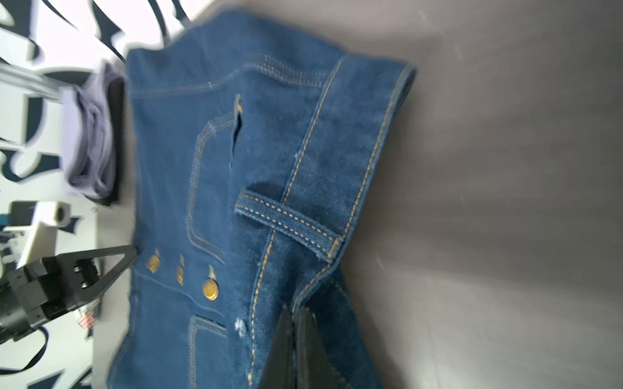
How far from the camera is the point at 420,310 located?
124 millimetres

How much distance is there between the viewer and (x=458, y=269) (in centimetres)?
11.4

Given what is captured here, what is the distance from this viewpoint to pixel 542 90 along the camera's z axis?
0.322ft

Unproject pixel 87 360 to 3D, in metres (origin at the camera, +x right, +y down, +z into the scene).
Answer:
(-0.551, 0.402, 0.570)

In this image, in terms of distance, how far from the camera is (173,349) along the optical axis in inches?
10.25

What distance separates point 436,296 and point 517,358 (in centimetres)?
3.6

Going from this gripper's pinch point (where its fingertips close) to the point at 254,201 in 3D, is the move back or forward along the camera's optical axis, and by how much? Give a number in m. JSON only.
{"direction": "forward", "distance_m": 0.030}

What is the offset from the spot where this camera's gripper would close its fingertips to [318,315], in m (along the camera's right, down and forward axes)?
(0.013, 0.014, 0.032)

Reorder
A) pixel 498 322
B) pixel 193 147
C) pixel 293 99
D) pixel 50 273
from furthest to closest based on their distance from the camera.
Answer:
pixel 50 273, pixel 193 147, pixel 293 99, pixel 498 322

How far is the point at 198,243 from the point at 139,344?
0.736 ft

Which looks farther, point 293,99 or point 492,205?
point 293,99

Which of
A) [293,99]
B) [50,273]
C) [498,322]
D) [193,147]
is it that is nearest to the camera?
[498,322]

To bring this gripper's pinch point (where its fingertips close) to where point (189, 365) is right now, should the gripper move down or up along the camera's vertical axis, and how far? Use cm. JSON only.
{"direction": "down", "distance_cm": 12.0}

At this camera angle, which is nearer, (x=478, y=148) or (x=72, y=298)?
(x=478, y=148)

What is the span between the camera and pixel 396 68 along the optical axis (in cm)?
11.3

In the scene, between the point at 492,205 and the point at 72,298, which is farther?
the point at 72,298

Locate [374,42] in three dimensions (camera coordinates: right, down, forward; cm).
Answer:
(4.9, -9.4, 14.1)

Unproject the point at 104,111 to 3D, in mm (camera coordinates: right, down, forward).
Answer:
(-354, -146, 399)

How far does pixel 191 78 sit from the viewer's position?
23.9 cm

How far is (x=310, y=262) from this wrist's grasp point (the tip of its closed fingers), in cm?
2.6

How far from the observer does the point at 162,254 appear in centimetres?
29.1

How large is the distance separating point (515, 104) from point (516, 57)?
0.070 feet

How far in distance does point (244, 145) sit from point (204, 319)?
0.18 m

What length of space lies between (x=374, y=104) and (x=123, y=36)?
48.6 cm

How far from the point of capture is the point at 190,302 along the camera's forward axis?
0.796 feet

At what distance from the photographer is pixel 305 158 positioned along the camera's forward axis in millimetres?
125

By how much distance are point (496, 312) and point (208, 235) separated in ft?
0.72
